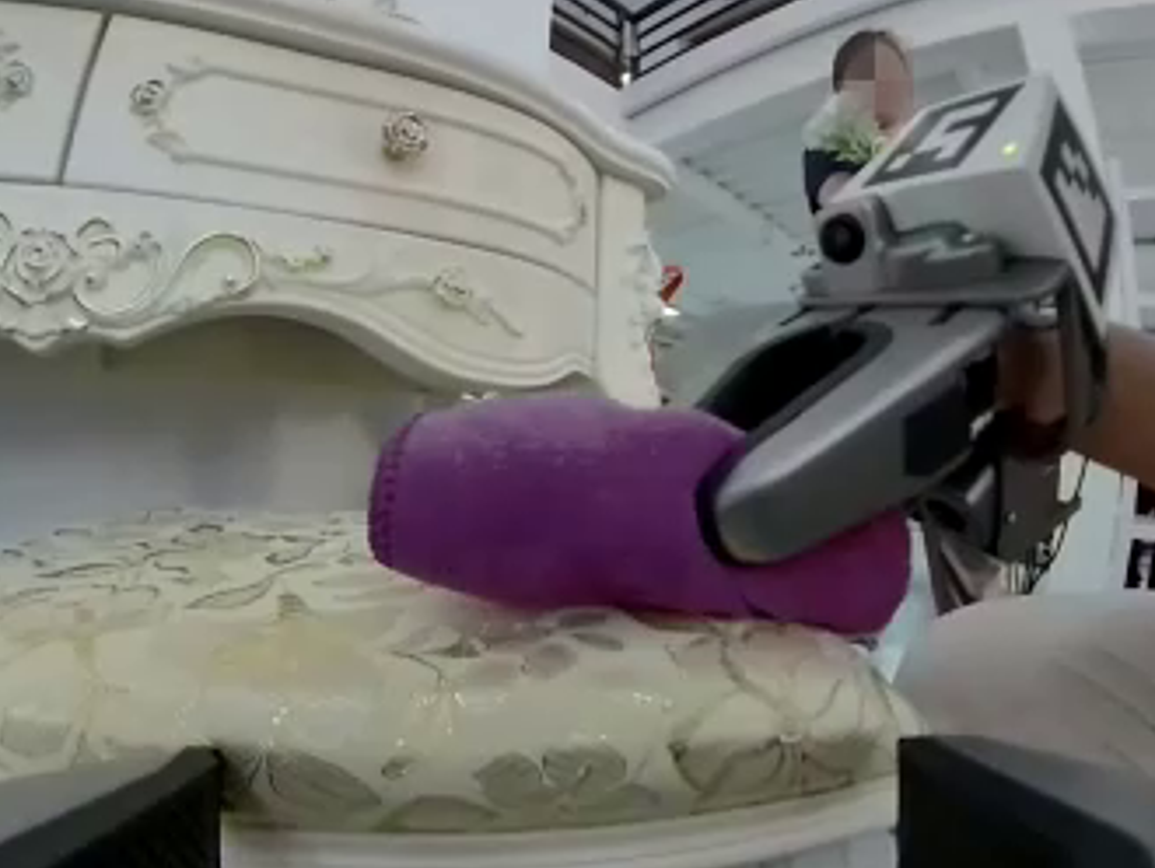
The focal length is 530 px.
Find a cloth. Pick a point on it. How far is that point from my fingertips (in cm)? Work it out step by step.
Where the fingertips would meet: at (613, 744), depth ~ 11.0 cm
Cloth: at (519, 502), depth ~ 10.8 cm
Ahead = object depth - fingertip depth = 10.8 - 11.0 = -0.2 cm
Right of the fingertips ~ -2.0 cm
Down from the fingertips ~ -5.3 cm
Straight-line distance = sqrt(ahead**2 + right**2 + down**2) = sqrt((-0.2)**2 + (-2.0)**2 + (-5.3)**2) = 5.7 cm
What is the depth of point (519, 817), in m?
0.086
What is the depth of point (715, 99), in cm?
250.9
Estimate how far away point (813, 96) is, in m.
2.181
